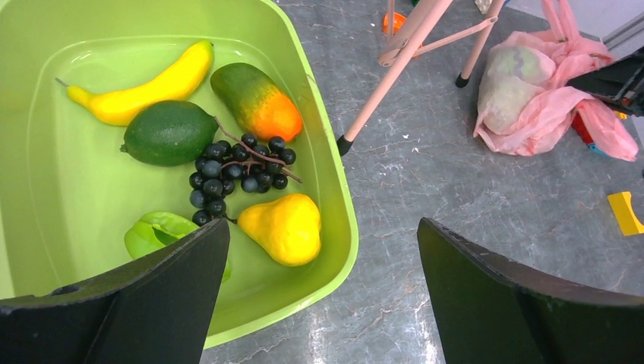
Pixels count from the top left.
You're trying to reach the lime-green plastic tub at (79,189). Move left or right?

left

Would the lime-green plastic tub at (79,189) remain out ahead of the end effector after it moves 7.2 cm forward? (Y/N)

Y

